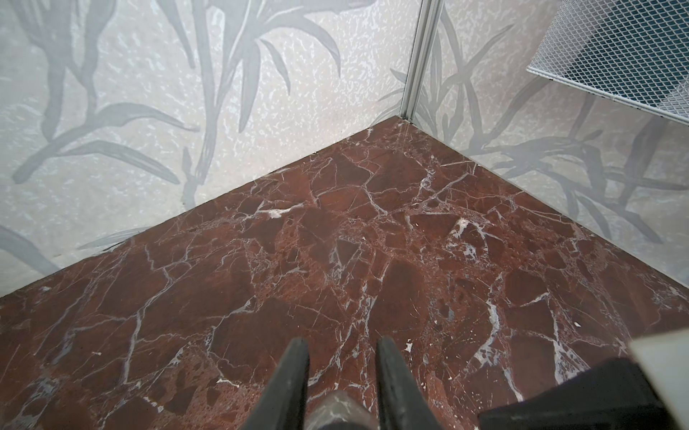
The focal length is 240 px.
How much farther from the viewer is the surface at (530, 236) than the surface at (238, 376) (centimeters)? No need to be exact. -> 15
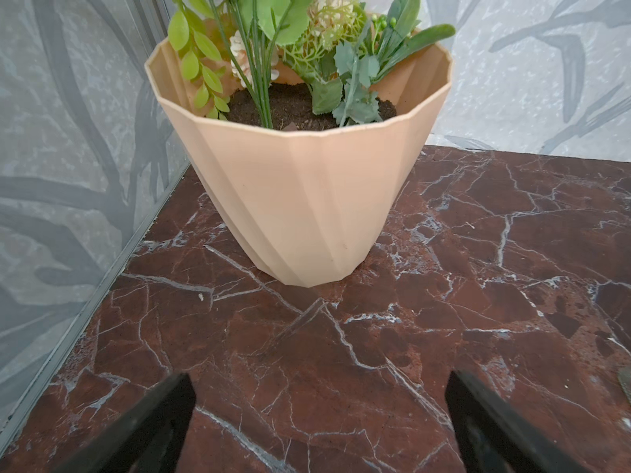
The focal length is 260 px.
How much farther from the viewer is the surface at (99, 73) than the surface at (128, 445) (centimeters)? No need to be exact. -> 25
